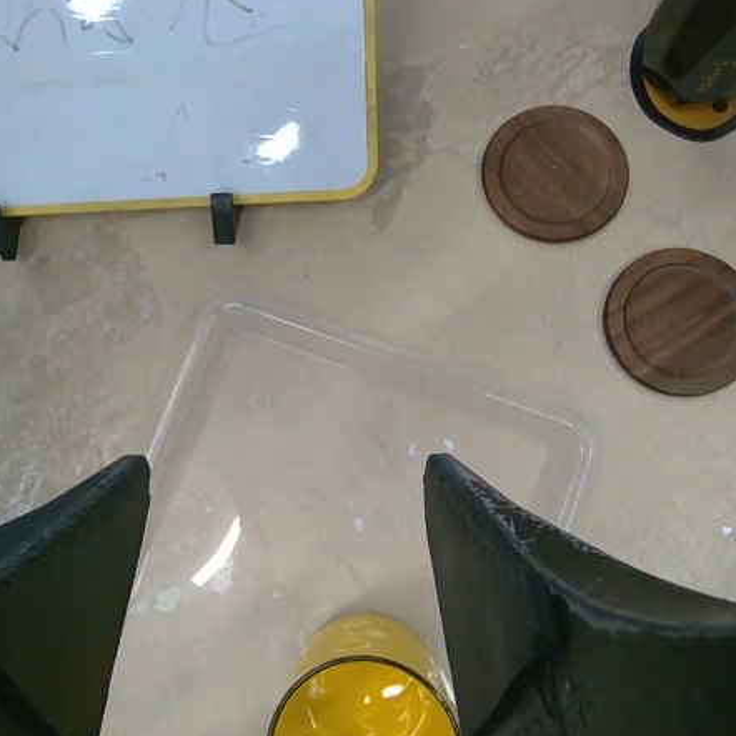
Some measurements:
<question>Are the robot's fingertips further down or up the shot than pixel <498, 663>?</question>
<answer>up</answer>
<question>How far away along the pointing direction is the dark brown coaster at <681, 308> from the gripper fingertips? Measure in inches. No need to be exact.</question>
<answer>about 8 inches</answer>
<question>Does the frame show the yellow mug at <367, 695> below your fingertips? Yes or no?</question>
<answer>yes</answer>
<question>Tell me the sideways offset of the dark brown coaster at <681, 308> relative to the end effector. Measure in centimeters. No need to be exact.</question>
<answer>right by 23 centimeters</answer>
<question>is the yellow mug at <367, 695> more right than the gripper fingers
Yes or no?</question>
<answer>yes</answer>
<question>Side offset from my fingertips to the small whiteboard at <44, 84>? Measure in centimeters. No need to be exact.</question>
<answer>left by 15 centimeters</answer>
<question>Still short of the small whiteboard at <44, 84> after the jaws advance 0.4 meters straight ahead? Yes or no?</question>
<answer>no</answer>
